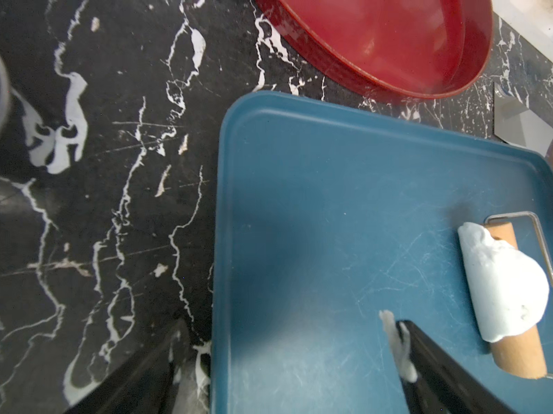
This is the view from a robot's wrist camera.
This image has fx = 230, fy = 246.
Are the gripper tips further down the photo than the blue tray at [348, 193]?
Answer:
yes
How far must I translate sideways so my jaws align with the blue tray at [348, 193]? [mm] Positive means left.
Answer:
-41
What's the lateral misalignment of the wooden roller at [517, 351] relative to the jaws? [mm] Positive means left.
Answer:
-173
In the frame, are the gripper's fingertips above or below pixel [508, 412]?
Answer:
above
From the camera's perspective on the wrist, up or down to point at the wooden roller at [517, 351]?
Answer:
down
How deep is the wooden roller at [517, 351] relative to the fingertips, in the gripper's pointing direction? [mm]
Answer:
48
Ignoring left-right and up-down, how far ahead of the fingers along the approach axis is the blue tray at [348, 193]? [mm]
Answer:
93
